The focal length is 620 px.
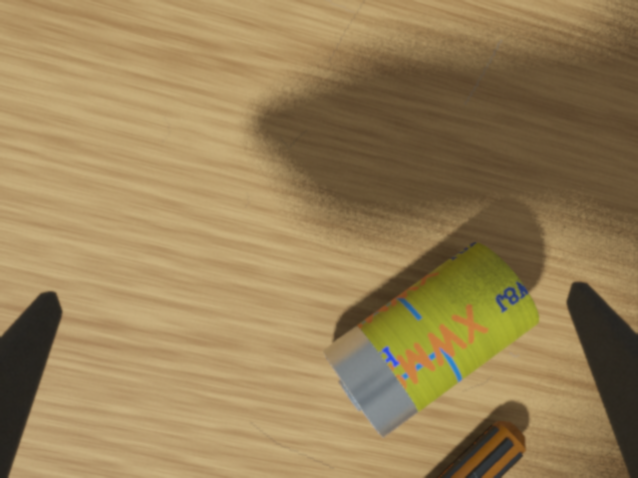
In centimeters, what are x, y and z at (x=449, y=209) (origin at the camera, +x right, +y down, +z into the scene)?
(4.5, -1.0, 21.4)

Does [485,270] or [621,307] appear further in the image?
[621,307]

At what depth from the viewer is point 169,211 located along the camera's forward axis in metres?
0.202

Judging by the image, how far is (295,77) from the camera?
0.673 feet

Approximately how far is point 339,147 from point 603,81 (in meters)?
0.098

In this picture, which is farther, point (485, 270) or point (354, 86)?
point (354, 86)

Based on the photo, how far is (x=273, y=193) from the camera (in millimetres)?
206

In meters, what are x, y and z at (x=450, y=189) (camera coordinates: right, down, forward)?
(0.045, -0.017, 0.213)

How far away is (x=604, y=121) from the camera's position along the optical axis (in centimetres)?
22.0

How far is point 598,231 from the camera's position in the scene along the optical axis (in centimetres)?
22.1

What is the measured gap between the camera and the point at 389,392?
0.589 feet

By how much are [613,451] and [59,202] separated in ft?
0.698

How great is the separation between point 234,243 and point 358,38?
8.0 cm

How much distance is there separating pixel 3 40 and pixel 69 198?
5.3cm

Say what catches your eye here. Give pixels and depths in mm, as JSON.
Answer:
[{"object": "battery", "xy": [432, 337], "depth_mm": 181}]

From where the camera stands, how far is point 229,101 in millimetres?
203

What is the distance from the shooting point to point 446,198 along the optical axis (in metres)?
0.213

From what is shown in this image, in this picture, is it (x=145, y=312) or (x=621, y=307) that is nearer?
(x=145, y=312)
